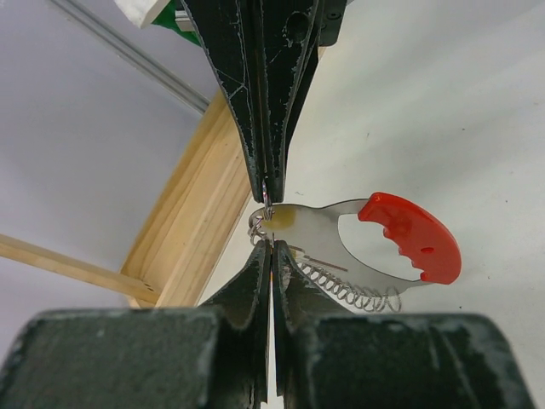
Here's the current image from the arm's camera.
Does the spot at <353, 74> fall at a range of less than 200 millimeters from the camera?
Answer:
No
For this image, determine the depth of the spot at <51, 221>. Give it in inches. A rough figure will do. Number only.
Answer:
23
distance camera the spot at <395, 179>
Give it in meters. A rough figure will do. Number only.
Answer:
0.33
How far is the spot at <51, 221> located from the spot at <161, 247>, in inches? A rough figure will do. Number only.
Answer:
8
